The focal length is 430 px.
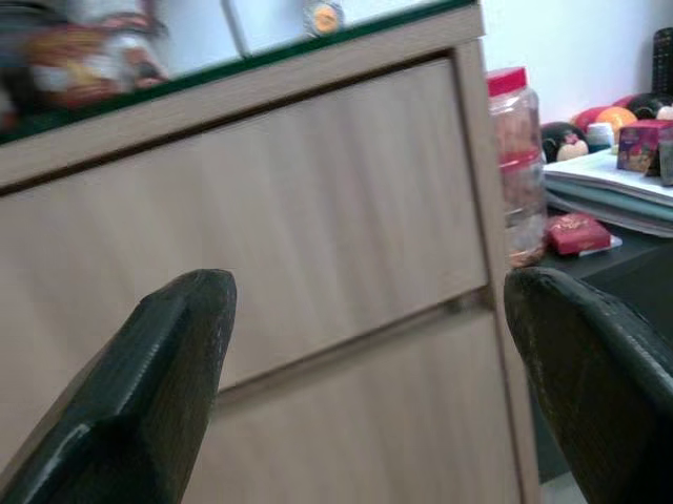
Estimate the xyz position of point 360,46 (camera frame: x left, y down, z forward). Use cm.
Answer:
(-1.2, -10.6, 22.0)

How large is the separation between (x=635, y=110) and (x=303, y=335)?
958mm

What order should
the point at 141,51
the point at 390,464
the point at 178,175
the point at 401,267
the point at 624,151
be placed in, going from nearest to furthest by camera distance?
the point at 178,175
the point at 401,267
the point at 390,464
the point at 141,51
the point at 624,151

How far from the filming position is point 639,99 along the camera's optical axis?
35.48 inches

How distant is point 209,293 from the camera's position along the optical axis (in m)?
0.083

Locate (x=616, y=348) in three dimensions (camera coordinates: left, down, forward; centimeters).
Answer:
(-4.2, 1.5, 6.4)

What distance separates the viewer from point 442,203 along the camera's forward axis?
263 mm

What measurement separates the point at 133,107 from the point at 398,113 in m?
0.136

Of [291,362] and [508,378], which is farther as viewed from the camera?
[508,378]

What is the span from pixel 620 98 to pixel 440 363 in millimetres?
966

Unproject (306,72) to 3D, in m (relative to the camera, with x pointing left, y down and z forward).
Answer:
(0.016, -0.091, 0.218)

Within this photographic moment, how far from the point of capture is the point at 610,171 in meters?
0.682

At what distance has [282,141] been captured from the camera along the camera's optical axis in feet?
0.742

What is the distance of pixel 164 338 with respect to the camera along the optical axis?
0.065 meters

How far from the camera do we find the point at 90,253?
217 millimetres

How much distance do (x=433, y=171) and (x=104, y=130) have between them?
176 millimetres

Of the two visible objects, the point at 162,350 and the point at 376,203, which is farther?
the point at 376,203

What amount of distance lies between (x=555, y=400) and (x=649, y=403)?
0.077ft

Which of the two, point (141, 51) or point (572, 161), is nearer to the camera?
point (141, 51)

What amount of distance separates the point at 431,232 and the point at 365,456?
175 millimetres

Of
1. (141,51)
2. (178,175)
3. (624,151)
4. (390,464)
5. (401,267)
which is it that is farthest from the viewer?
(624,151)

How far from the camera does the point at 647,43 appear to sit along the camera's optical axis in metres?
0.926

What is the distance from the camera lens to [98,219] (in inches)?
8.40
